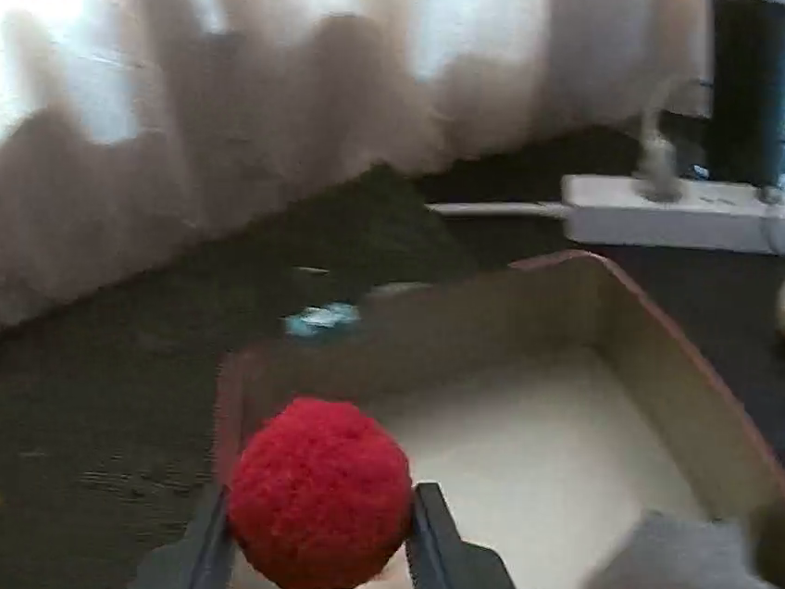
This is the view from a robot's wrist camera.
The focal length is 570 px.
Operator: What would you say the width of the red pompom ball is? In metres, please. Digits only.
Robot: 0.035
